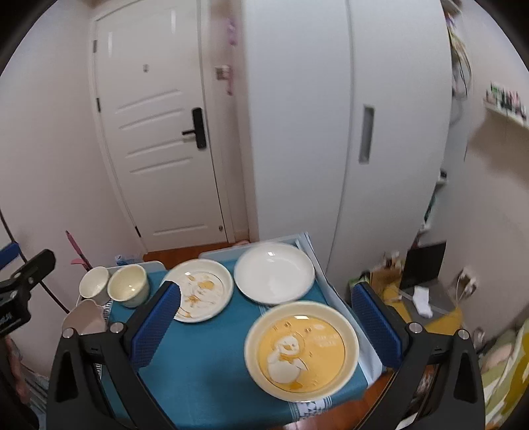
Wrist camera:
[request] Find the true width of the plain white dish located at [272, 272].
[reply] roughly 17.7cm
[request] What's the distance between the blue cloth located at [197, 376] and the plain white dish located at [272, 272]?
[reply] Just about 28.5cm.
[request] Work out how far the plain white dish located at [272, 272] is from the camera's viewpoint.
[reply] The depth is 46.5cm.
